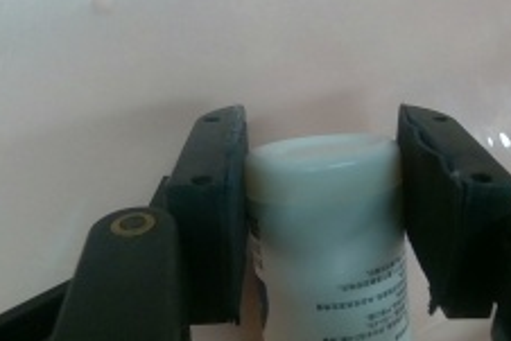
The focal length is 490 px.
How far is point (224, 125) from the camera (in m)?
0.09
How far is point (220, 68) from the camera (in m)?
0.11
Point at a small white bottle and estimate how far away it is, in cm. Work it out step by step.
Location: (331, 247)
Endpoints: (263, 297), (405, 288)
Size in pixels = √((405 - 263)² + (297 - 288)²) = 142 px
Real size ≈ 2.8 cm
Distance = focal length · real size / size in pixels = 490 · 2.8 / 142 = 9.7 cm
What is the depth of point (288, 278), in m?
0.09
